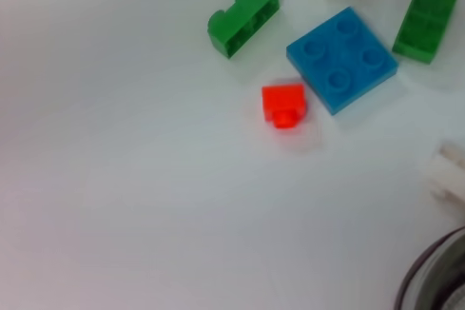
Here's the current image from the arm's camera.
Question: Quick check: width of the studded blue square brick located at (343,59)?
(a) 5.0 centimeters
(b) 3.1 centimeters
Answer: b

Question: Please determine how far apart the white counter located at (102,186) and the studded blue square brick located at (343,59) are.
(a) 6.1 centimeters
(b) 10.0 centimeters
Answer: b

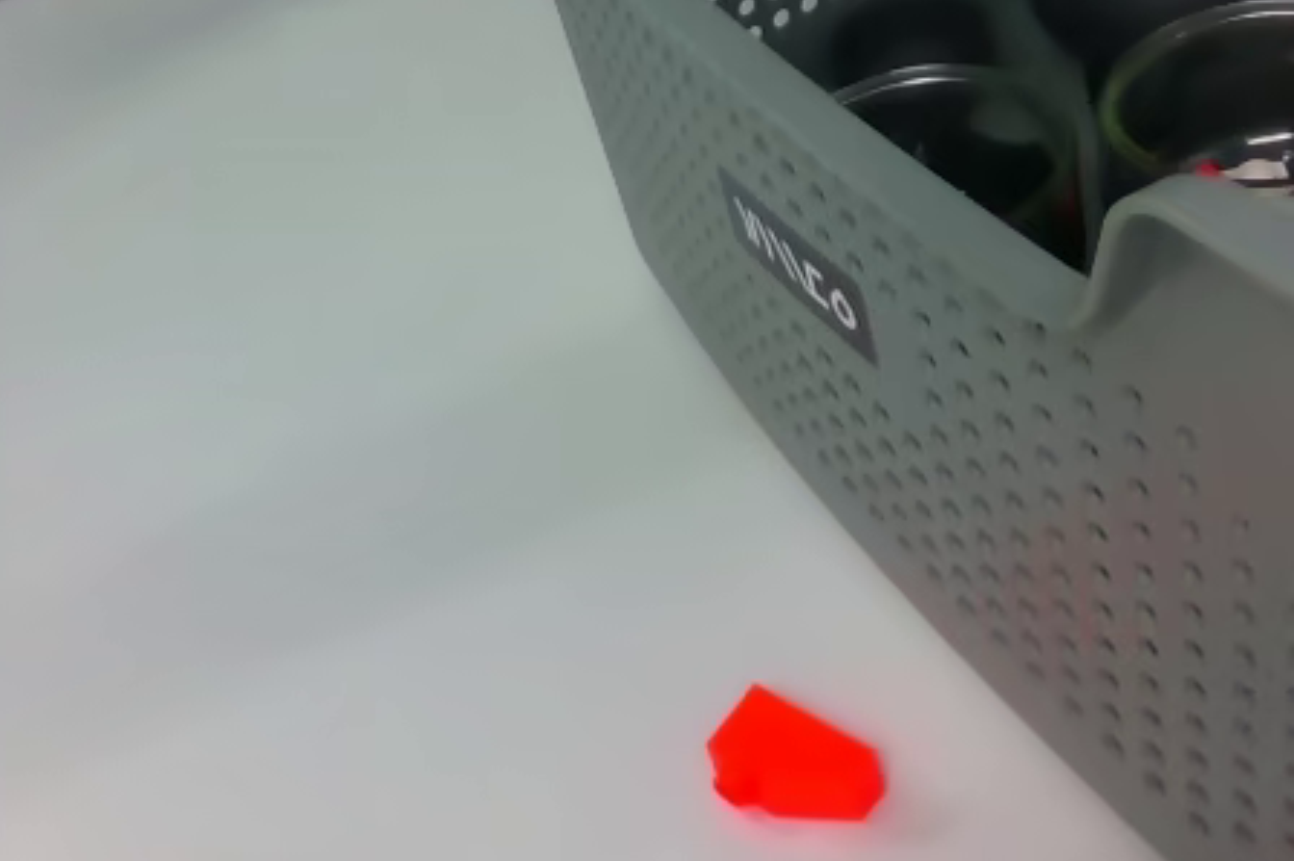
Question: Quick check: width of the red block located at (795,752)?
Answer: 2.3 centimeters.

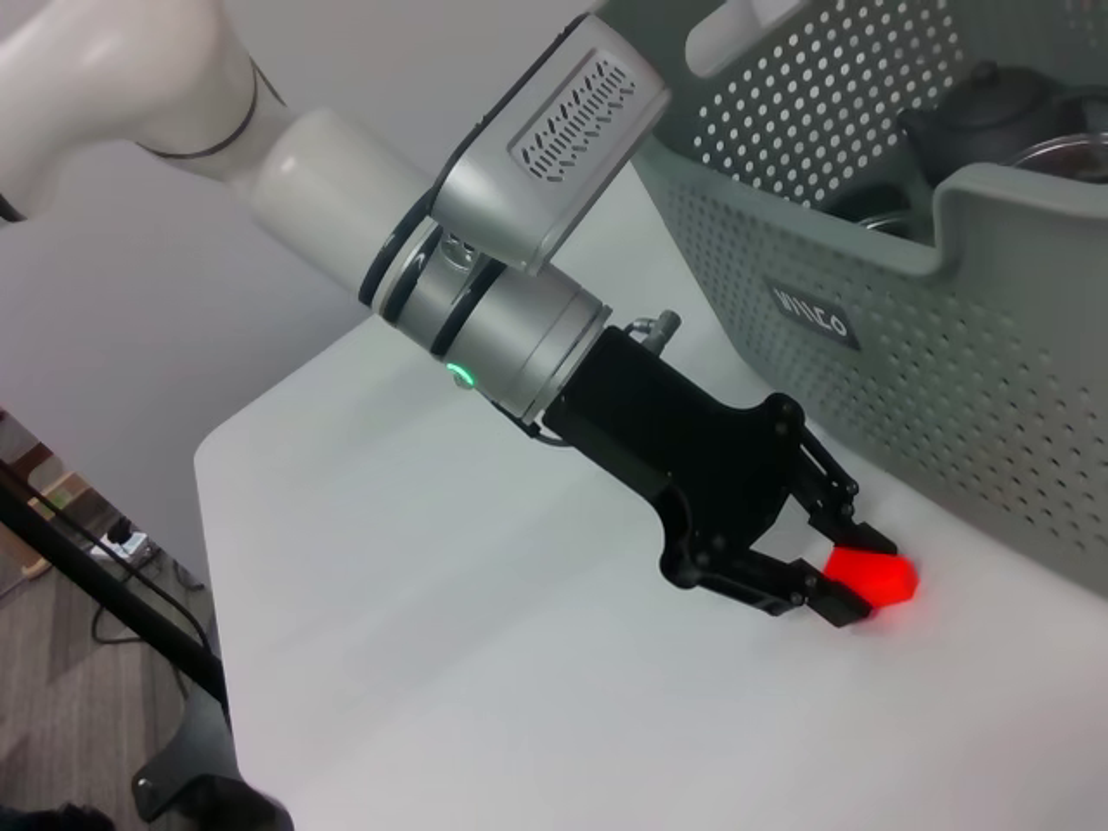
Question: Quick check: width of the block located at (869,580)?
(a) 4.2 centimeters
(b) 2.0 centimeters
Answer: b

